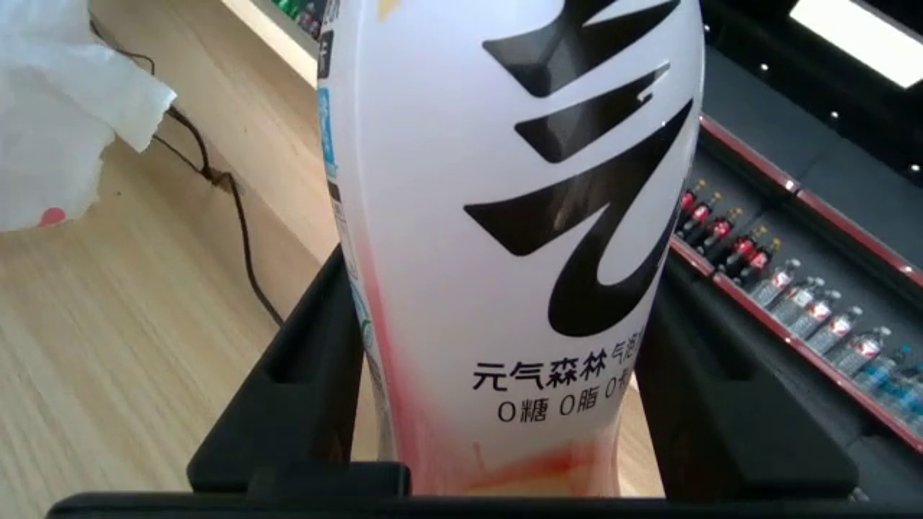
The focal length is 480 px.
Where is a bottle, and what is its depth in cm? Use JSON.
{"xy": [770, 287], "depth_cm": 158.6}
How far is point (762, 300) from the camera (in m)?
1.58
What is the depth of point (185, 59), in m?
0.57
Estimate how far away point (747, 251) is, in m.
1.62
